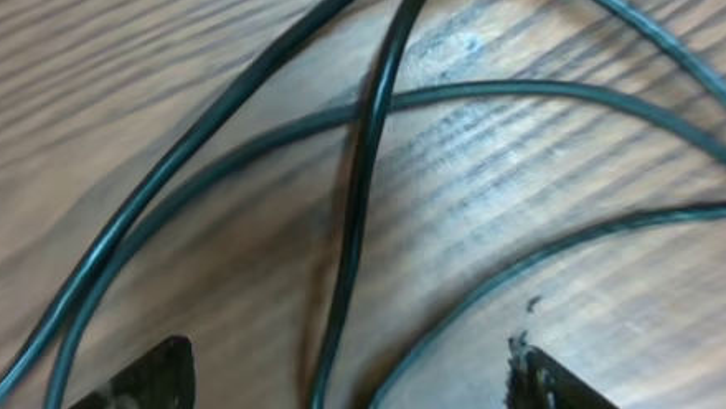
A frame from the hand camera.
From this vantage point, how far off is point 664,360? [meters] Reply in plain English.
The depth of point 664,360 is 0.147m.
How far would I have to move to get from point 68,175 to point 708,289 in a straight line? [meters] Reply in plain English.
From point 68,175 to point 708,289 it is 0.175m.
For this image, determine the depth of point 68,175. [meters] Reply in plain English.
The image puts point 68,175 at a depth of 0.141m.
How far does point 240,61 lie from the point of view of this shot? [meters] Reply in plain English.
In camera coordinates, point 240,61 has a depth of 0.140m.
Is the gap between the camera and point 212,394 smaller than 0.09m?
No.
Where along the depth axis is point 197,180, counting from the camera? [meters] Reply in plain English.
In camera coordinates, point 197,180 has a depth of 0.141m.
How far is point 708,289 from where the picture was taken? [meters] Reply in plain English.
Looking through the camera, point 708,289 is about 0.146m away.
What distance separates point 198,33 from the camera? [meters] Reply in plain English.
In camera coordinates, point 198,33 has a depth of 0.140m.
